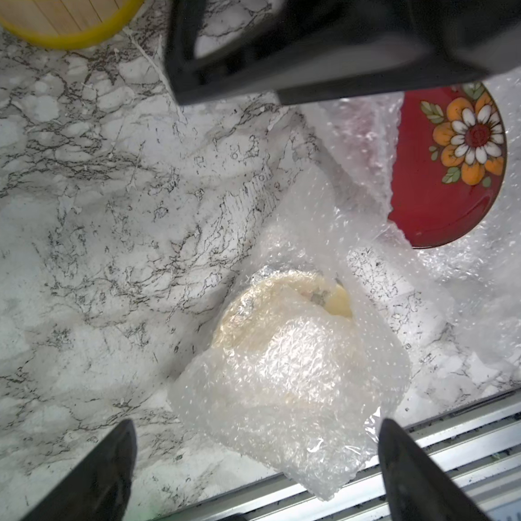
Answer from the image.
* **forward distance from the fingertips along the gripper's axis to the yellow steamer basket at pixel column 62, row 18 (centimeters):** 23.0
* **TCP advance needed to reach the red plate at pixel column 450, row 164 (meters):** 0.226
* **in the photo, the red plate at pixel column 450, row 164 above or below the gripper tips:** above
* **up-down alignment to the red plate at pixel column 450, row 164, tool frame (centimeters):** up by 3.8
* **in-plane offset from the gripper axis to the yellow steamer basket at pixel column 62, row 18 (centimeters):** left by 14.7, then up by 14.2
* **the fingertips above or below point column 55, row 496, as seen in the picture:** above
